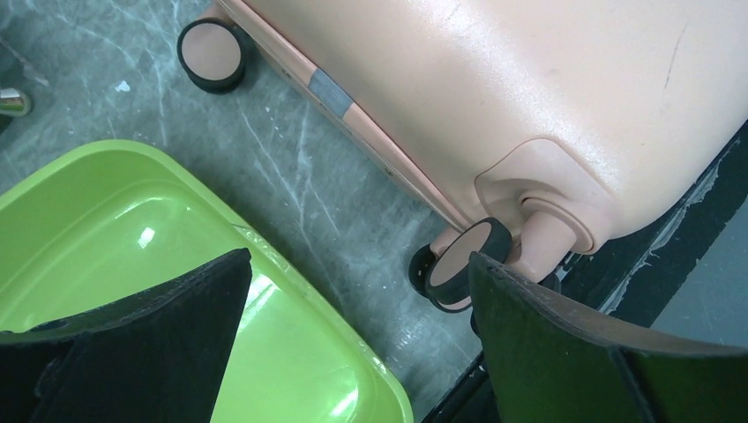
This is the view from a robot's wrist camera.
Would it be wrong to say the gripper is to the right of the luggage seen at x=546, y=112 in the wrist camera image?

yes

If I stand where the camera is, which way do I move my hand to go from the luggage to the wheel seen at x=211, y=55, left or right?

left

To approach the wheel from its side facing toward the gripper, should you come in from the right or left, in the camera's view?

right

